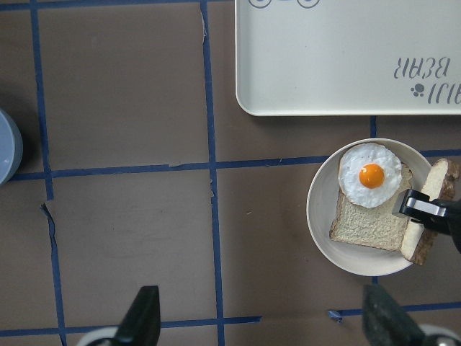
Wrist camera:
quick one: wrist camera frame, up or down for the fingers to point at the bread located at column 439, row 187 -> In the wrist camera frame, the gripper points at the bread located at column 439, row 187 by going up.
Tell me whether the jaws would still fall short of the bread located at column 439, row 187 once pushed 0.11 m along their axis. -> yes
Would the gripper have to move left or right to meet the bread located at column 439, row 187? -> The lateral correction needed for the bread located at column 439, row 187 is to the right.
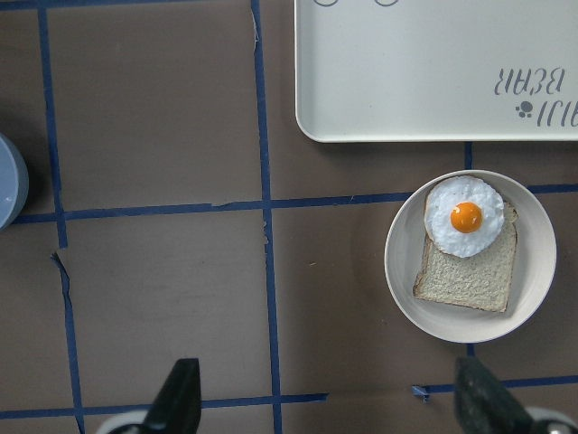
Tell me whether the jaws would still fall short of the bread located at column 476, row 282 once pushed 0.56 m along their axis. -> no
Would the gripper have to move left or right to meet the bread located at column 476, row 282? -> The lateral correction needed for the bread located at column 476, row 282 is to the right.
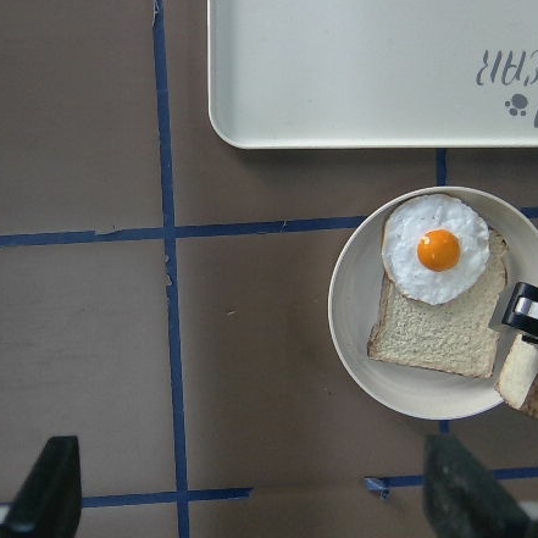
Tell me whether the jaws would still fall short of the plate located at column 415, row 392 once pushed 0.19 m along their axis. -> yes
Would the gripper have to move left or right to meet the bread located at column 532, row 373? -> The lateral correction needed for the bread located at column 532, row 373 is to the right.
